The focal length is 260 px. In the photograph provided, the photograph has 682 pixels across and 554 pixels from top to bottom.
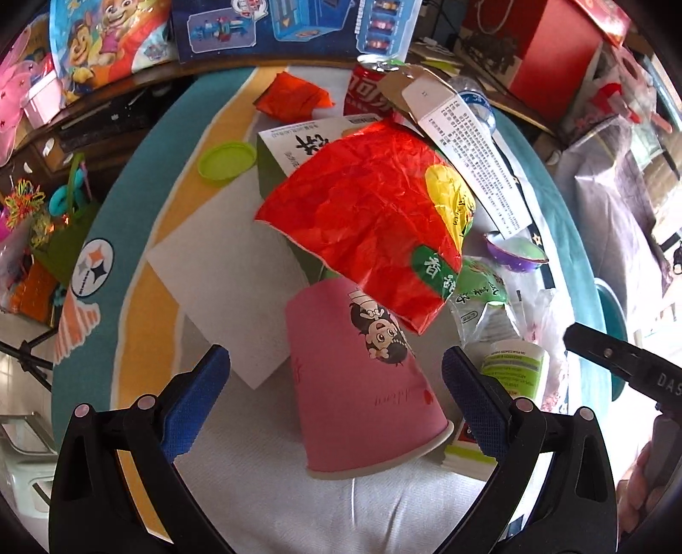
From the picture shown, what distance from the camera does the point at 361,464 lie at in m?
0.081

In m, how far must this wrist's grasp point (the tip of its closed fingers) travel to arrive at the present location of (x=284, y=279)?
0.065

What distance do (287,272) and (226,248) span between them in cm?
5.0

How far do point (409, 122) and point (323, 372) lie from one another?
159mm

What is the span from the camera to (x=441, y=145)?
0.136 meters

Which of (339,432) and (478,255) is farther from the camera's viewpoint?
(478,255)

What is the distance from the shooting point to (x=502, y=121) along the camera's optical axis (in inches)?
13.83

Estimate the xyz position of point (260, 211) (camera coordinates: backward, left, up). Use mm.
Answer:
(-91, 27, 24)

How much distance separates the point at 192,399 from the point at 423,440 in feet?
0.277

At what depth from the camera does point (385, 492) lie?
0.121 meters

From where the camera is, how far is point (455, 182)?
4.83 inches

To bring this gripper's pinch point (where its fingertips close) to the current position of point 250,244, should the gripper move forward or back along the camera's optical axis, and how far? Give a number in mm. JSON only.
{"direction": "forward", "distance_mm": 55}

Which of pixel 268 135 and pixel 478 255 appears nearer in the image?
pixel 268 135

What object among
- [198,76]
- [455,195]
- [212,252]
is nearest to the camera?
[455,195]

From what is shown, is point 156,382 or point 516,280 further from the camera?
point 516,280

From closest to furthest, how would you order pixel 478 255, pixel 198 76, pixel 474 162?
pixel 474 162 → pixel 478 255 → pixel 198 76

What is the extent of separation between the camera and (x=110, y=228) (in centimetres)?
17.8

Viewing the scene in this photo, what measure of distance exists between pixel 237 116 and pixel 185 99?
127mm

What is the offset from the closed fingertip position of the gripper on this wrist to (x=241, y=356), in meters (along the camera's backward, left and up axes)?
(-0.020, 0.057, -0.015)

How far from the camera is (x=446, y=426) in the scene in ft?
0.280

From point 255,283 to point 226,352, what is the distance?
0.075 meters

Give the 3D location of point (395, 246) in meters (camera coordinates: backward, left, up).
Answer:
(-0.087, -0.021, 0.010)

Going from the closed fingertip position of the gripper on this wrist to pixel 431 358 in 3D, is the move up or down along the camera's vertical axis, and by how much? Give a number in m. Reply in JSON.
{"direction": "down", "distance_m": 0.021}

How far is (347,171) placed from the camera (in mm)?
100

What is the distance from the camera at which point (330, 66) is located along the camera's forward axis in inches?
13.04

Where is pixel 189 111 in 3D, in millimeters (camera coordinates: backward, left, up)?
(-260, 193, 221)

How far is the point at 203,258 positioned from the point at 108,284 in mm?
92
